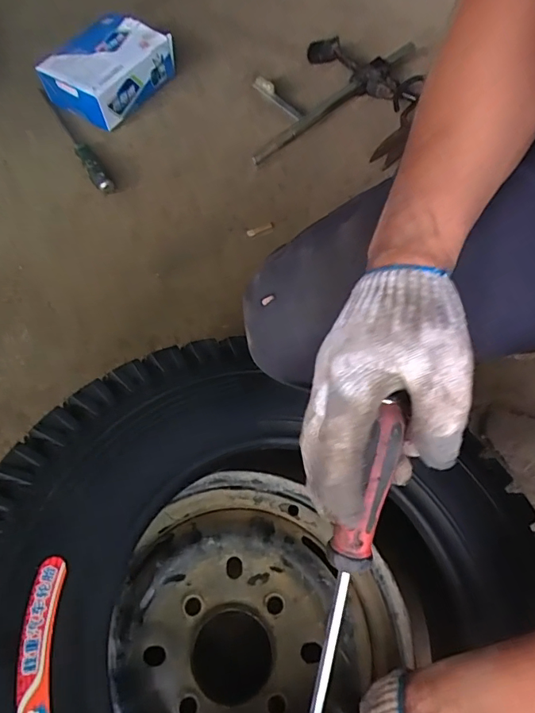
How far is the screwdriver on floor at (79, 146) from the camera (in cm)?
81.7
